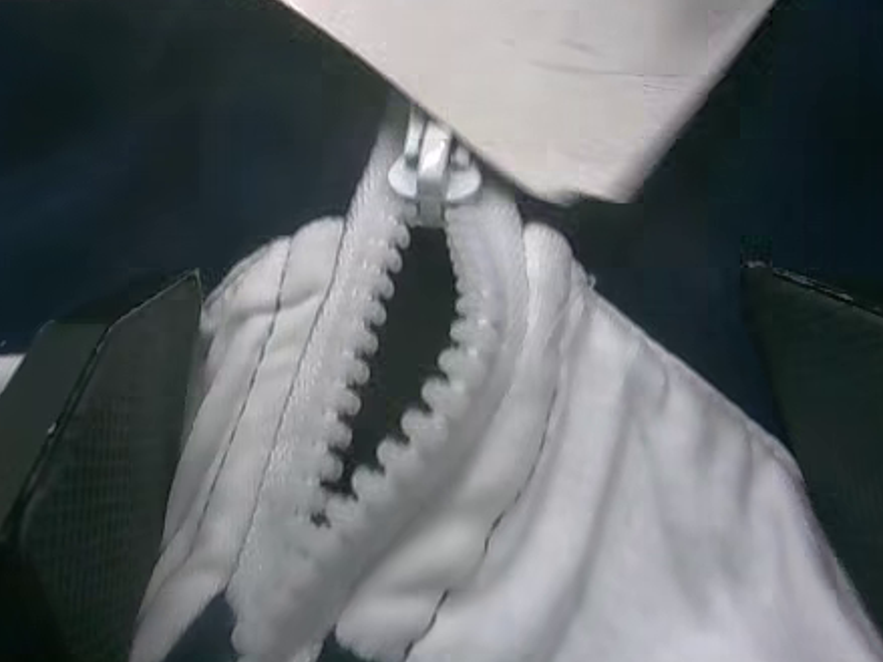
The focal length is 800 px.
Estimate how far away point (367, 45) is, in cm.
9.7
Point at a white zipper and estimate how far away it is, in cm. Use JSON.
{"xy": [302, 566], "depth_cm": 7.9}
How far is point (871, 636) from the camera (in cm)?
7.7
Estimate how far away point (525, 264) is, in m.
0.091
